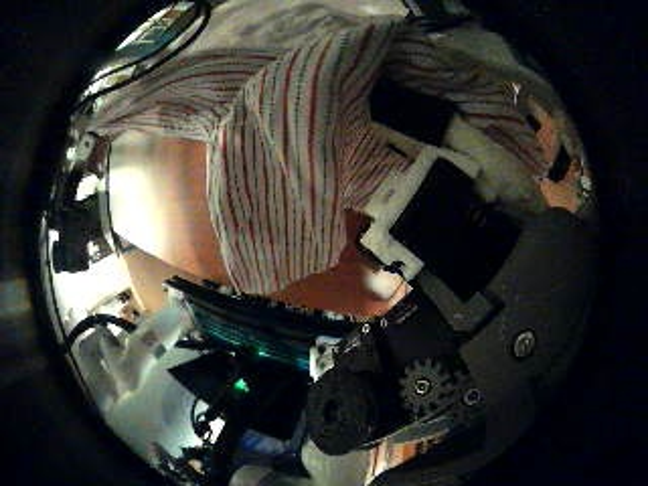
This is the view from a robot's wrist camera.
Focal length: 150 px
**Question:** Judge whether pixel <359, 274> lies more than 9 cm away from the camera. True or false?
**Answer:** True

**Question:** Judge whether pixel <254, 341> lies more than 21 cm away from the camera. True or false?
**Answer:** True

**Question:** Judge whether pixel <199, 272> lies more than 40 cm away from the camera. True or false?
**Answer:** False

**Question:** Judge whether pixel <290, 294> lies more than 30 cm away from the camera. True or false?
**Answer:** False

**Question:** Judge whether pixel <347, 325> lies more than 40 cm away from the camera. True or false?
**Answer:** False

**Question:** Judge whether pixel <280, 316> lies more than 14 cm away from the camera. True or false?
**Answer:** True

